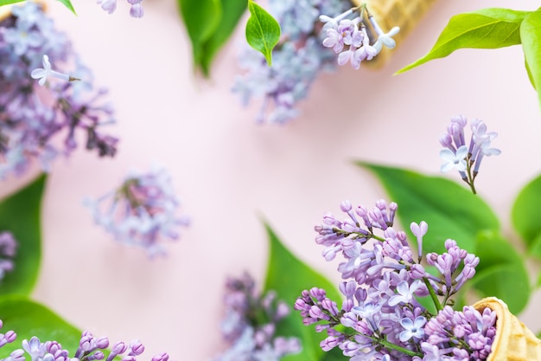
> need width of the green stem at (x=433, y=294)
2 millimeters
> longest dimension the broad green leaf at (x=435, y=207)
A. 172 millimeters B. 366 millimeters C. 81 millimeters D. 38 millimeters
C
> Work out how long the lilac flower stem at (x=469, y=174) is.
16 millimeters
